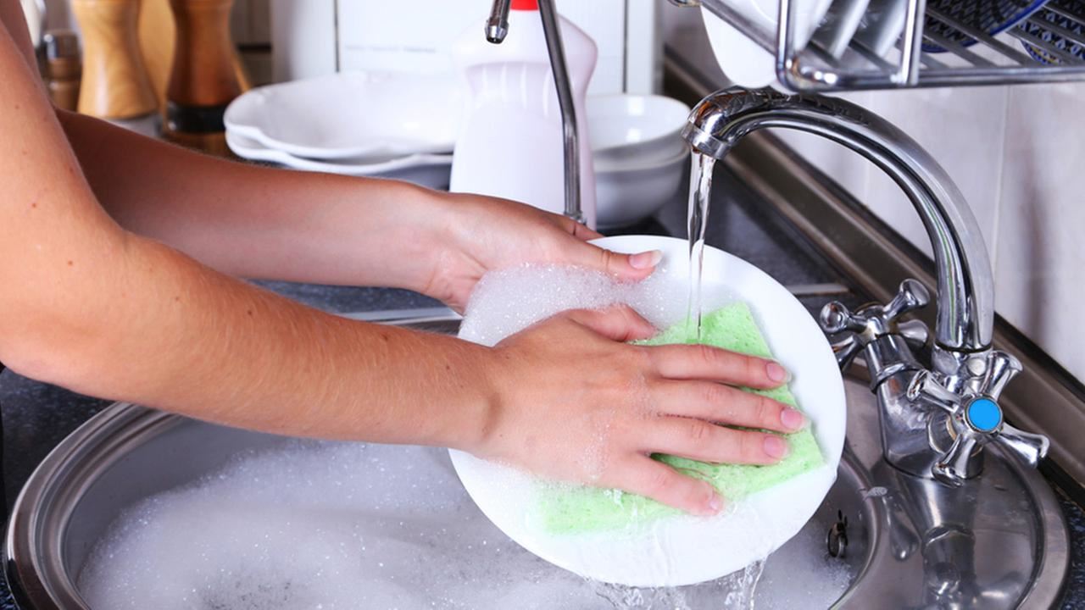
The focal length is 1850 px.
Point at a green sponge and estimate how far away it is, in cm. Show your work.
Location: (719, 474)
Edge pixels: (551, 533), (770, 357)
Apparent span = √((770 − 551)² + (533 − 357)²) = 281 px
Actual span ≈ 14.8 cm
Depth = focal length × actual span / apparent span = 1850 × 14.8 / 281 = 97.4 cm
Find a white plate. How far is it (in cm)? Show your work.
Location: (685, 532)
Edge pixels: (577, 571), (818, 330)
Apparent span = √((818 − 577)² + (571 − 330)²) = 341 px
Actual span ≈ 17.8 cm
Depth = focal length × actual span / apparent span = 1850 × 17.8 / 341 = 96.6 cm
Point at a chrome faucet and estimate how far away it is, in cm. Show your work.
Location: (965, 294)
Edge pixels: (797, 96), (1031, 463)
Apparent span = √((1031 − 797)² + (463 − 96)²) = 435 px
Actual span ≈ 23.5 cm
Depth = focal length × actual span / apparent span = 1850 × 23.5 / 435 = 99.9 cm
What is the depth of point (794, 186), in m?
1.47
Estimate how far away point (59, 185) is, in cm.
80.5
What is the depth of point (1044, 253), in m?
1.07
